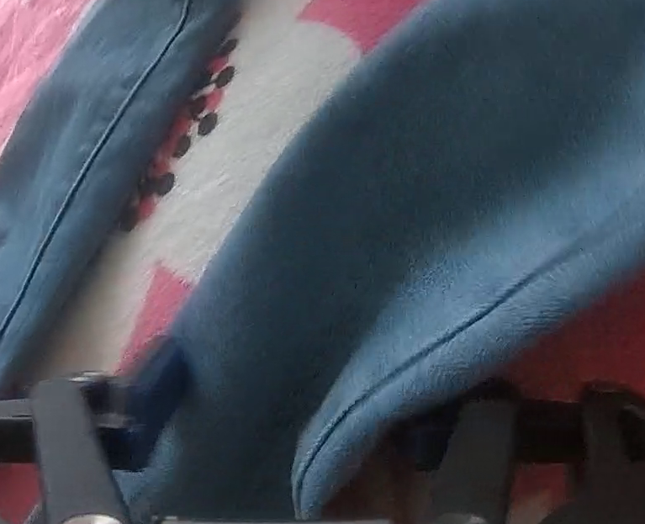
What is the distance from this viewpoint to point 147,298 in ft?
0.775

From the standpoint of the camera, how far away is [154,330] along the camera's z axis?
8.95 inches

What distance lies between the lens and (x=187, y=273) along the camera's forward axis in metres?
0.229

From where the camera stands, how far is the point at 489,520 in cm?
6.5

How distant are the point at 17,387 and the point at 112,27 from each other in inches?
7.43

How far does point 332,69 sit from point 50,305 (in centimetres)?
14.6

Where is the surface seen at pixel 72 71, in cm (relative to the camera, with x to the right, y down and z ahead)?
(-13.1, -9.9, 30.2)

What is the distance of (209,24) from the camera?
0.890 ft

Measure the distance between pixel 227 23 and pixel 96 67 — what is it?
74 millimetres

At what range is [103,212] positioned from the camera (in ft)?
0.824

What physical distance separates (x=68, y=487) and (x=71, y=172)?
0.756 ft

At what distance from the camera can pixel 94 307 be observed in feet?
0.824

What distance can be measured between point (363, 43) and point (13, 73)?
0.296 metres

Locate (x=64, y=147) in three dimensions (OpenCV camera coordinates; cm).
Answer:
(-12.4, -5.4, 28.3)

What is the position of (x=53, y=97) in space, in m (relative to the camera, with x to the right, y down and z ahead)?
(-0.142, -0.085, 0.303)

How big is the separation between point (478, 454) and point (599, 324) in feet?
0.279

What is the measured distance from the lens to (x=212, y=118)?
0.836 ft

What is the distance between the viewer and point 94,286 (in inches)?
10.05
